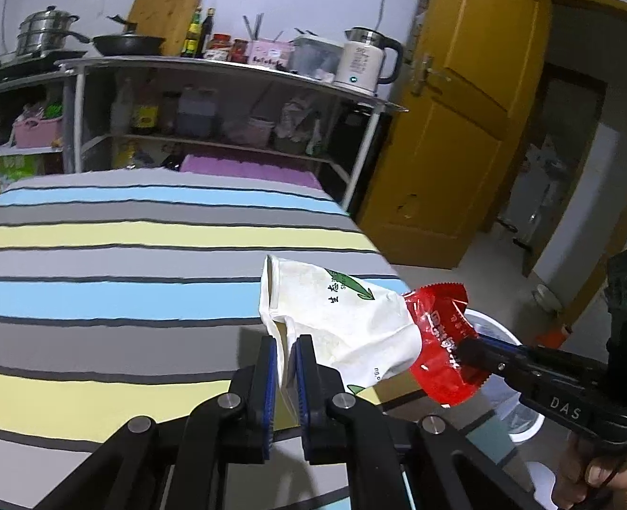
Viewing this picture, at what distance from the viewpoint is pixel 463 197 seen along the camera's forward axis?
52.60 inches

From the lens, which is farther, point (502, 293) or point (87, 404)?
point (502, 293)

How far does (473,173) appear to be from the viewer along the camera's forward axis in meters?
1.258

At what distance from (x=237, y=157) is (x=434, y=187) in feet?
2.904

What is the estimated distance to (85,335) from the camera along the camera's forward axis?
0.533 feet

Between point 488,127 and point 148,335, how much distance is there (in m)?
1.500

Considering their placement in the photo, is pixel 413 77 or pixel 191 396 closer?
pixel 191 396

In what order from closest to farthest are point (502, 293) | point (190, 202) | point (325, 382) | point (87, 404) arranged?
1. point (325, 382)
2. point (87, 404)
3. point (190, 202)
4. point (502, 293)

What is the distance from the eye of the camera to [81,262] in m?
0.216

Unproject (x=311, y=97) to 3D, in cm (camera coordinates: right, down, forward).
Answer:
(0.4, -60.6, 101.0)

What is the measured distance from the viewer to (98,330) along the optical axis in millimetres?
171

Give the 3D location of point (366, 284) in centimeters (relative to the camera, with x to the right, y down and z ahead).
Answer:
(3.1, 1.7, 16.7)

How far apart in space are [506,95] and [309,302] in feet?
4.992

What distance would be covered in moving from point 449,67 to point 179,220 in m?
1.159

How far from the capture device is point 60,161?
0.687 metres

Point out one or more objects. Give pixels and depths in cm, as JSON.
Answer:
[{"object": "crumpled white paper cup", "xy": [329, 315], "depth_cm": 15.4}]

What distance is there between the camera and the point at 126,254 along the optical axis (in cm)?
24.7

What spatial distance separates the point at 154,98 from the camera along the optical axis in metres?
0.910
